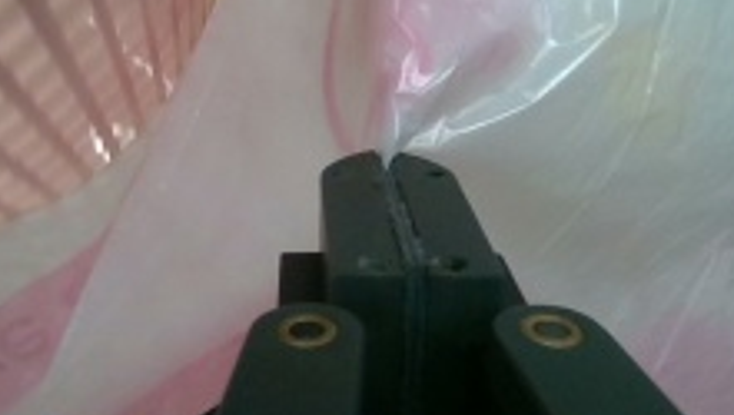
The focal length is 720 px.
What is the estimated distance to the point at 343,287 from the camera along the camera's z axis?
80 mm

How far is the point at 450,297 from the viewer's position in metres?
0.079

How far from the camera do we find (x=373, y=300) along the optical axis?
0.262 feet

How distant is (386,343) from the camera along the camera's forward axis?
0.080 meters

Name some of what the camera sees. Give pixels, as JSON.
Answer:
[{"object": "plastic bag", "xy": [649, 144]}]
